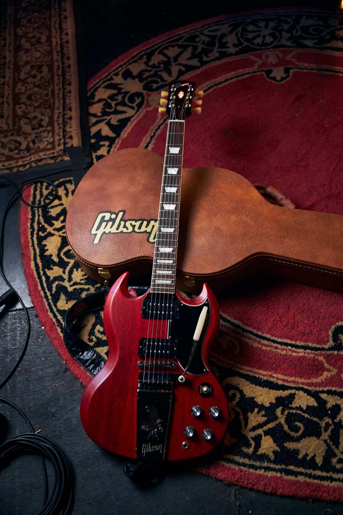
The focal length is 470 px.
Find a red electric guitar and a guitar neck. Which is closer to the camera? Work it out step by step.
Red electric guitar: pixel (160, 341), depth ≈ 111.3 cm
Guitar neck: pixel (169, 212), depth ≈ 125.8 cm
Depths: 111.3 < 125.8
Closer to the camera: red electric guitar
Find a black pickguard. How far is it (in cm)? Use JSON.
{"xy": [187, 335], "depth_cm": 112.2}
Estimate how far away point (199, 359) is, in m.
1.10
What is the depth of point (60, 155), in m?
1.65
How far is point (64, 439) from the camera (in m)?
1.20
